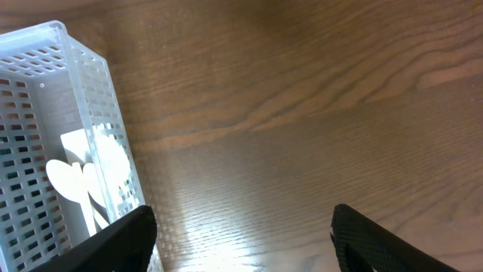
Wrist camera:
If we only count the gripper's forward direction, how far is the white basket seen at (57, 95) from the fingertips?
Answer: 236 mm
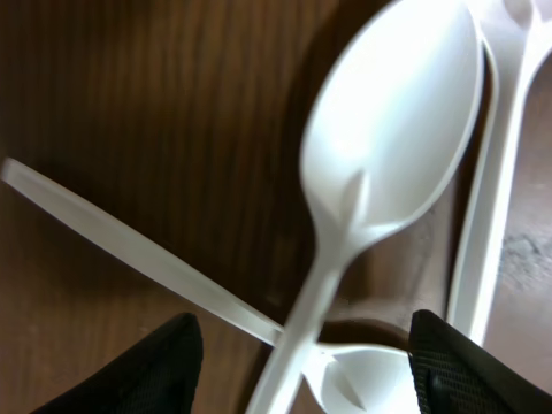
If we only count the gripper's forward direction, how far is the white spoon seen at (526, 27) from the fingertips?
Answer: 30 mm
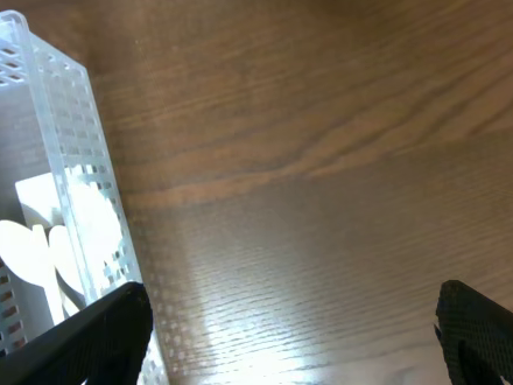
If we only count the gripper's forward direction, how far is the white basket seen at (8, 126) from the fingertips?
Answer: 236 mm
